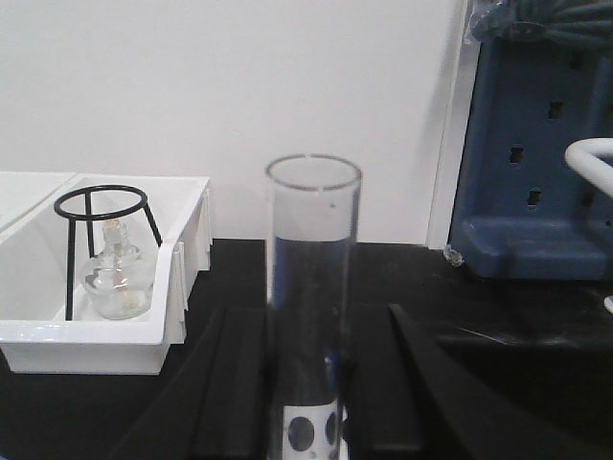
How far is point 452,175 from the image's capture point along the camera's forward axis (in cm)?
61.2

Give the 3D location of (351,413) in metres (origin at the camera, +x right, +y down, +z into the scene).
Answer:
(0.008, 0.036, 0.089)

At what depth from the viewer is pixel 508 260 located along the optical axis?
1.795 feet

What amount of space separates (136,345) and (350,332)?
12.76 inches

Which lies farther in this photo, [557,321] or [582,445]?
[557,321]

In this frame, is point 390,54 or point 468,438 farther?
point 390,54

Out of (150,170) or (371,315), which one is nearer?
(371,315)

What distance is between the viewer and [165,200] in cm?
56.4

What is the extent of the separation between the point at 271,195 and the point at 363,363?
0.122 feet

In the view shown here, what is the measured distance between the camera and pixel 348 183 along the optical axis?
0.097m

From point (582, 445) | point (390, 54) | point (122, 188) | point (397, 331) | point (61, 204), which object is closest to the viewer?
point (582, 445)

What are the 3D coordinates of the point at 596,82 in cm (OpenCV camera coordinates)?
(32.2, -15.2, 54.2)

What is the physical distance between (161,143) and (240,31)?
0.568ft

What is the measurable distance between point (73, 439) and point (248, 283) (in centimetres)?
24.5

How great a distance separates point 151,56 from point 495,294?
1.601 ft

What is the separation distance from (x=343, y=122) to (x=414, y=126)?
8.8cm

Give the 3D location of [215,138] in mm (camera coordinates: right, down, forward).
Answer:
(-117, -101, 608)

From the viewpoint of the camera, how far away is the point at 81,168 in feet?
2.060

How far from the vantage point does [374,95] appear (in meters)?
0.583

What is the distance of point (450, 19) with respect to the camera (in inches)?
21.49

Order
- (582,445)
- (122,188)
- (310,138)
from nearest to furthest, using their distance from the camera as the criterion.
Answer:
(582,445)
(122,188)
(310,138)

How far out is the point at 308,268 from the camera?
3.75 inches

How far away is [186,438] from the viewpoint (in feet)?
0.229
